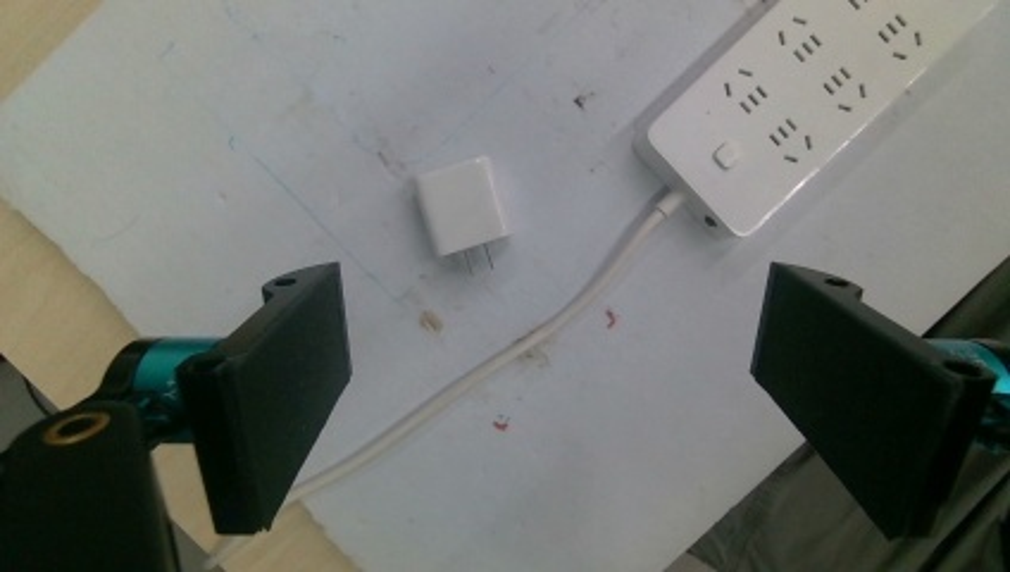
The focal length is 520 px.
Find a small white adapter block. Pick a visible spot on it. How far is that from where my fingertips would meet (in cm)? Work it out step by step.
Where the fingertips would meet: at (552, 315), depth ~ 11.2 cm
Small white adapter block: at (458, 196), depth ~ 30.3 cm
Forward = object depth - fingertip depth = 30.3 - 11.2 = 19.1 cm
Right of the fingertips ~ -3.6 cm
Down from the fingertips ~ -5.8 cm
Distance = sqrt(forward**2 + right**2 + down**2) = sqrt(19.1**2 + (-3.6)**2 + (-5.8)**2) = 20.3 cm
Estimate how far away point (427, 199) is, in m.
0.305
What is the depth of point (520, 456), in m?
0.328
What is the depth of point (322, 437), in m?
0.326
